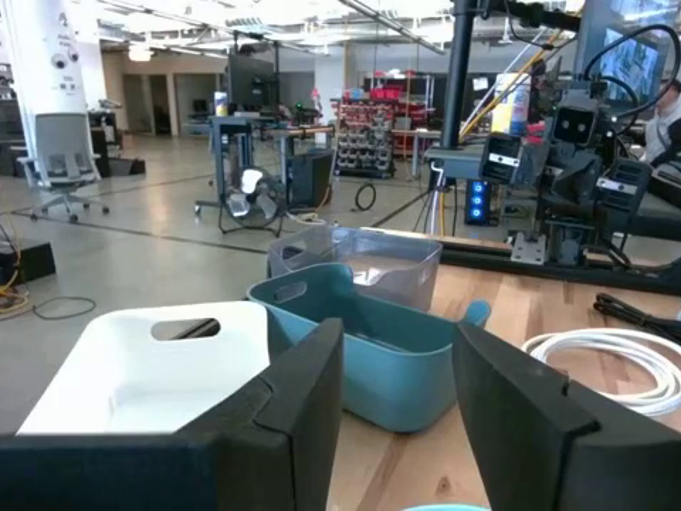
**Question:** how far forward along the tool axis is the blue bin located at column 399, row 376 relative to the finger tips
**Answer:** 20.4 cm

